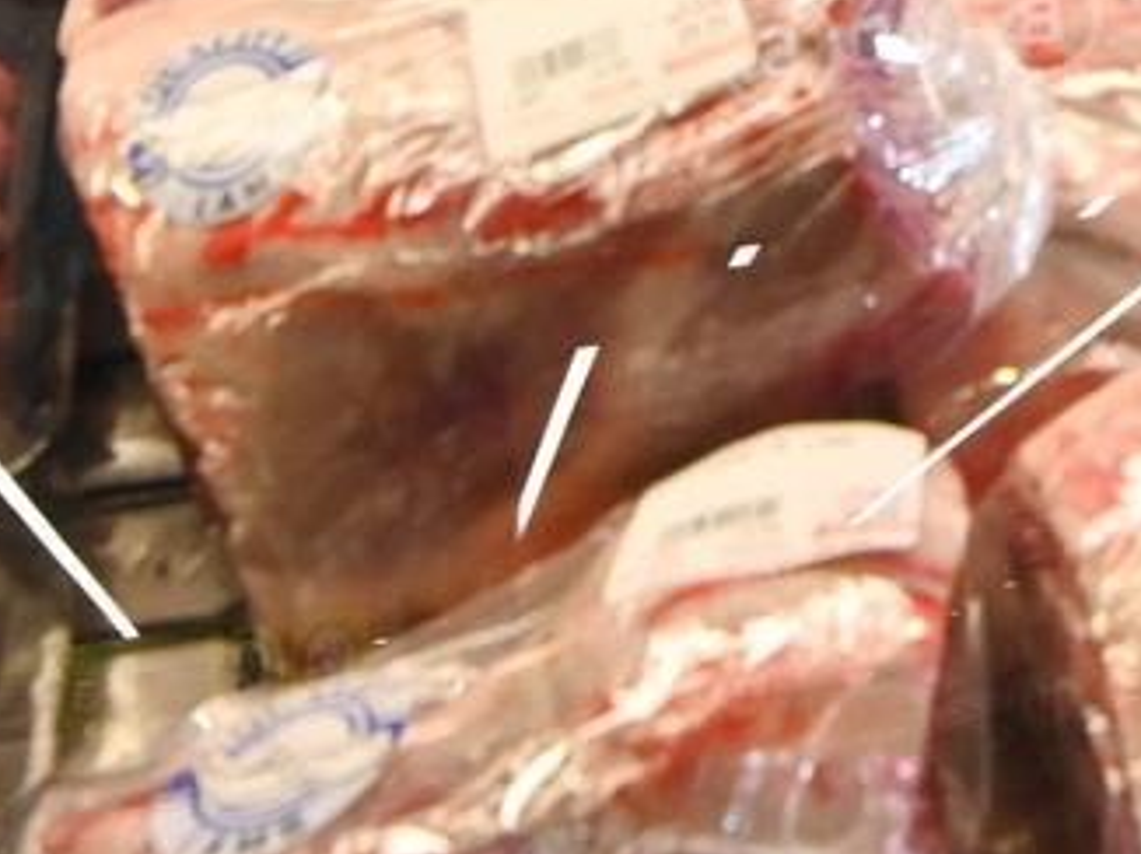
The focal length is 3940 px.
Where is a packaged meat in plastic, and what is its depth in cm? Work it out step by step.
Pixel: (537, 232)
Edges: (145, 344), (1027, 92)
Size in the image = sqrt((1027 - 145)^2 + (344 - 92)^2) = 917 px
Real size ≈ 18.2 cm
Distance from the camera = focal length * real size / size in the image = 3940 * 18.2 / 917 = 78.2 cm
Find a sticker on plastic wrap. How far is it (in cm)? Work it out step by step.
Pixel: (771, 509)
Edges: (614, 558), (925, 456)
Size in the image = sqrt((925 - 614)^2 + (558 - 456)^2) = 327 px
Real size ≈ 6.1 cm
Distance from the camera = focal length * real size / size in the image = 3940 * 6.1 / 327 = 73.5 cm
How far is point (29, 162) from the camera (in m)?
0.910
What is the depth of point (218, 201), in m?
0.775
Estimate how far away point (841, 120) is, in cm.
77.8
